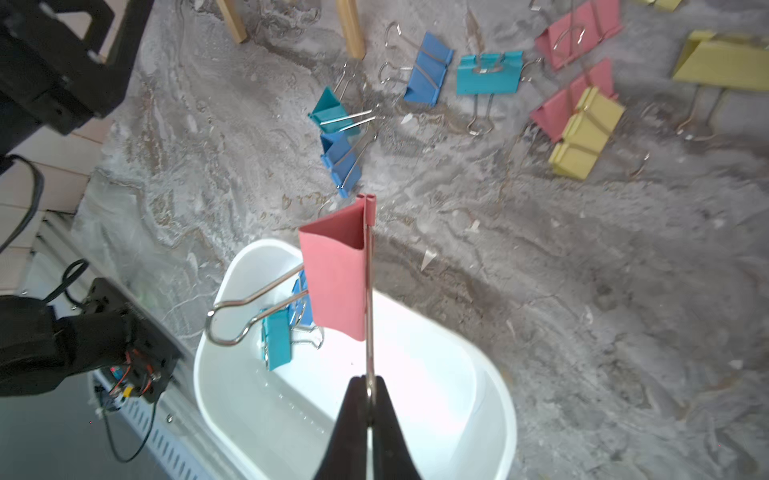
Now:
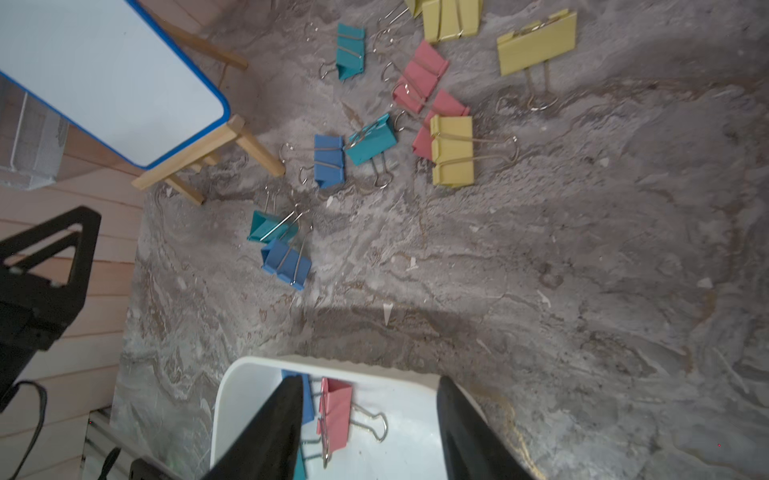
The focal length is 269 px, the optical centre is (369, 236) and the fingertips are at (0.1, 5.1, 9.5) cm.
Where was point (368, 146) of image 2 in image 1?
[486, 80]
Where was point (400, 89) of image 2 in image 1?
[556, 32]
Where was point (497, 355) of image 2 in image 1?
[520, 340]
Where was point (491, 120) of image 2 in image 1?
[630, 122]
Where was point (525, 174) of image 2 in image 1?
[634, 196]
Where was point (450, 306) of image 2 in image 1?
[495, 281]
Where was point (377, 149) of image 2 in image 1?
[490, 88]
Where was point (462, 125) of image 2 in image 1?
[611, 113]
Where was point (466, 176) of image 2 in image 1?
[582, 169]
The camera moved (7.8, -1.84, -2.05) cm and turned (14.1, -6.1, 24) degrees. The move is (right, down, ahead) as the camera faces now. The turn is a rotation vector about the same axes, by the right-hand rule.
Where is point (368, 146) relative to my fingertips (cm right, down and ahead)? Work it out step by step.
In image 1: (486, 80)
Lens distortion: small
With the camera's turn undone = (486, 80) rotated by (-14.1, 6.1, -24) degrees = (448, 118)
Parallax in x = 448 - 368 = 80 px
Pixels from centre = 448 - 369 = 79 px
Depth = (focal length * move right - pixels from centre * move ahead) / parallax = (269 * 7.8 - 79 * (-2.05)) / 80 = (2098.2 - (-161.95)) / 80 = 2260.15 / 80 = 28.3 cm
Right of the camera: about -0.1 cm
Down from the camera: about -8.9 cm
From the fingertips = (right, down, depth) - fingertips = (-0.1, -8.9, 28.3) - (0.1, 5.1, 9.5) = (-0.2, -14.0, 18.8) cm
Is that point where the fingertips would close? no
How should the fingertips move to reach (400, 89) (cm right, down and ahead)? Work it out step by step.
In image 1: (556, 32)
Lens distortion: small, but non-square pixels can throw off triangulation
Depth by eye: about 26.5 cm
Right of the camera: about 3.1 cm
Down from the camera: about -13.5 cm
From the fingertips = (right, down, depth) - fingertips = (3.1, -13.5, 26.5) - (0.1, 5.1, 9.5) = (3.0, -18.6, 17.0) cm
Is that point where the fingertips would close? no
